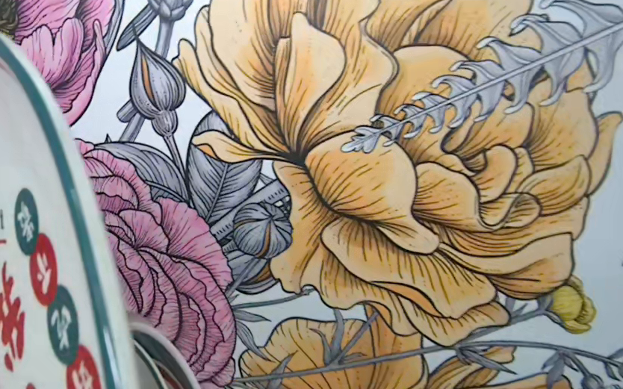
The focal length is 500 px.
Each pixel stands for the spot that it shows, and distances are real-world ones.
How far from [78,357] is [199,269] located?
35.4 centimetres

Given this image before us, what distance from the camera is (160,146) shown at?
42.4 cm

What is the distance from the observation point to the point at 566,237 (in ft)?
1.608

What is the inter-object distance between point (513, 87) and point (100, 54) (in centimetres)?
32.2

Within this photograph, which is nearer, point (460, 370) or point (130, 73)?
point (130, 73)

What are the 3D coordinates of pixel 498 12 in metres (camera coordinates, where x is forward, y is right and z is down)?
(0.428, 0.127, -0.126)

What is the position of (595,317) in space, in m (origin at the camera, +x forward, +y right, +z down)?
(0.516, 0.214, 0.091)

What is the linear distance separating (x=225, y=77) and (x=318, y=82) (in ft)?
0.243

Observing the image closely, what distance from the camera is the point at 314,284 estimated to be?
1.572ft

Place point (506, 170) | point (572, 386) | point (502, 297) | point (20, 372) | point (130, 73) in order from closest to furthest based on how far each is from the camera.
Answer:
point (20, 372), point (130, 73), point (506, 170), point (502, 297), point (572, 386)

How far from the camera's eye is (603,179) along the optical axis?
0.478 meters

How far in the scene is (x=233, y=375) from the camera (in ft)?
1.639

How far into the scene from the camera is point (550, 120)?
18.04 inches

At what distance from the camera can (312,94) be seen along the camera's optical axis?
1.407 ft

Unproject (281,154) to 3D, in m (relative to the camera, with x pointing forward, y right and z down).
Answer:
(0.441, -0.028, -0.031)

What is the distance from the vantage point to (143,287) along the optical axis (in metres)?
0.462

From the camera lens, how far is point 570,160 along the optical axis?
470 mm

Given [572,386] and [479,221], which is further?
[572,386]

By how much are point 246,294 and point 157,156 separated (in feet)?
0.477

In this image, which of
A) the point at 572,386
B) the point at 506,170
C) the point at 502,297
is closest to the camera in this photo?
the point at 506,170

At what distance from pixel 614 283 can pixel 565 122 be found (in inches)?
5.22

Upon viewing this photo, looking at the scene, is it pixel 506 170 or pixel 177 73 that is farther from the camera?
pixel 506 170

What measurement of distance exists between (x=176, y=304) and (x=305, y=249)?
0.129 meters
